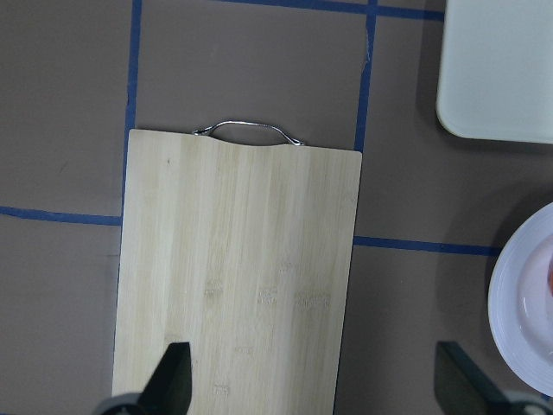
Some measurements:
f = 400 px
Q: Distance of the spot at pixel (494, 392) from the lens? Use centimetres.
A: The spot at pixel (494, 392) sits about 11.2 centimetres away.
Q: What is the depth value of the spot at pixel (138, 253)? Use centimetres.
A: It's 42.5 centimetres away.
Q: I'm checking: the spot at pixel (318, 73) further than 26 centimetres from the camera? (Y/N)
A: Y
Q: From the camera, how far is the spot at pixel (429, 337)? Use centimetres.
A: Approximately 44.2 centimetres.
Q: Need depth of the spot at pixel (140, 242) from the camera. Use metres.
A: Estimated at 0.424 metres.
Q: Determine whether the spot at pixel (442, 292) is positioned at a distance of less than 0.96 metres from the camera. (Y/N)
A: Y
